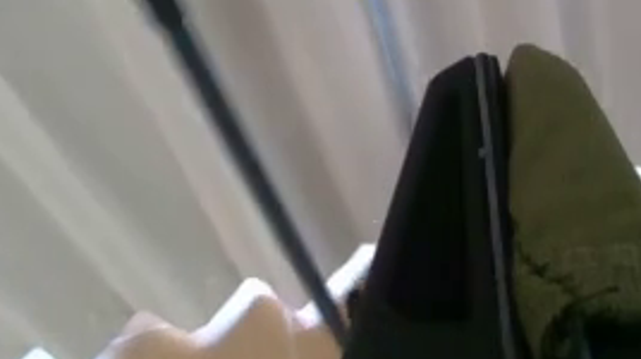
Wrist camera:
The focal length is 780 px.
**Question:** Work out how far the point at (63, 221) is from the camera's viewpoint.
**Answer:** 112.2cm

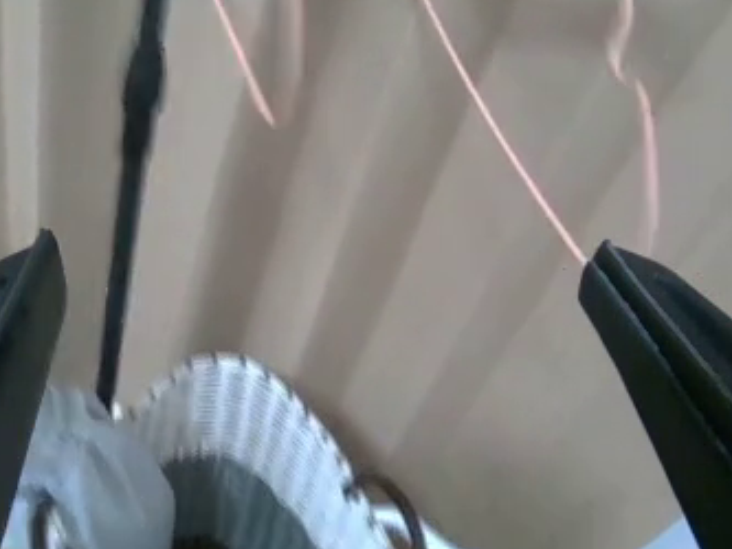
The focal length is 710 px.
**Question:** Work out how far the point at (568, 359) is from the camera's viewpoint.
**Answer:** 102.6cm

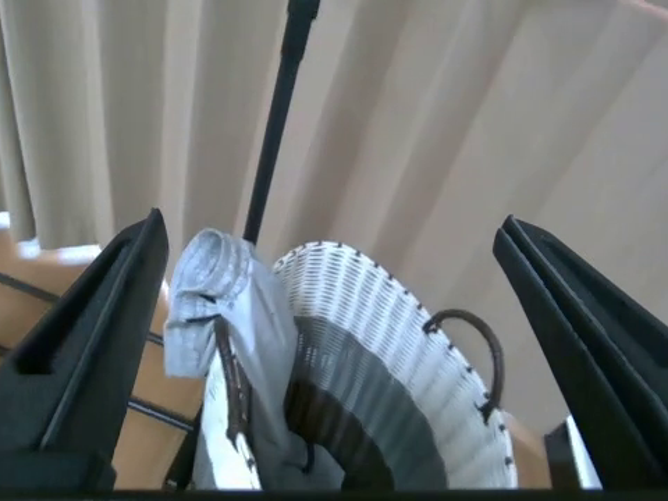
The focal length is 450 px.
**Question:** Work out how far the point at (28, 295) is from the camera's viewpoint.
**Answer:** 92.7cm

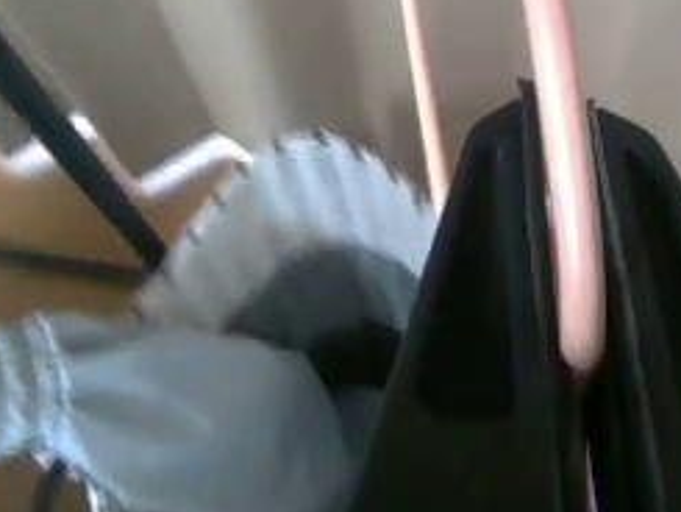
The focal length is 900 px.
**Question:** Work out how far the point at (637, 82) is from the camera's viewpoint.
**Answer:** 87.2cm

